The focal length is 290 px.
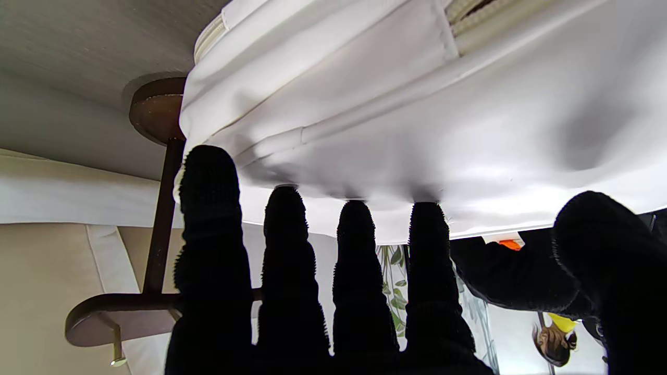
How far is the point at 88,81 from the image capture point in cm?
20.6

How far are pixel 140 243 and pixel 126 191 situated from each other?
0.078 metres

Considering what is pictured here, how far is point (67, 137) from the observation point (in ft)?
0.912

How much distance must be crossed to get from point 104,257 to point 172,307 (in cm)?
20.7

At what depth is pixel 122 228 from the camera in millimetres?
407

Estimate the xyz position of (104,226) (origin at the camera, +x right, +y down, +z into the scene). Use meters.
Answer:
(-0.326, 0.058, 0.390)

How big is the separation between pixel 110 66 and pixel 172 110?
0.046 m

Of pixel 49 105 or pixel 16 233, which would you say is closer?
pixel 49 105

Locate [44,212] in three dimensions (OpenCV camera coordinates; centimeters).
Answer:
(-36.1, 3.4, 34.2)

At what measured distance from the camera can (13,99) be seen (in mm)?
218

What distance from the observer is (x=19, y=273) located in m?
0.308

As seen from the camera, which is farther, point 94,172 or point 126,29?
point 94,172

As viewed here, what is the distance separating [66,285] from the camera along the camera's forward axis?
0.333 metres

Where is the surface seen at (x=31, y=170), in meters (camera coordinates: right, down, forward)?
(-0.364, -0.017, 0.329)

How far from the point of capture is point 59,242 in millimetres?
346

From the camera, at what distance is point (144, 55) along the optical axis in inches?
7.36

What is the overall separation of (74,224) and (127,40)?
1.048ft

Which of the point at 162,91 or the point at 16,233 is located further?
the point at 16,233

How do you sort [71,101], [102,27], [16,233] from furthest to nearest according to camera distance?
[16,233] > [71,101] > [102,27]

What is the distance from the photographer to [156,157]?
1.089ft

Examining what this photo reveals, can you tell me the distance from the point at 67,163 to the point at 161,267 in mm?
222

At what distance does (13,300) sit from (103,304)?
0.194 m

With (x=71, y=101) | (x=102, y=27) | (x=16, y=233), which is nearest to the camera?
(x=102, y=27)
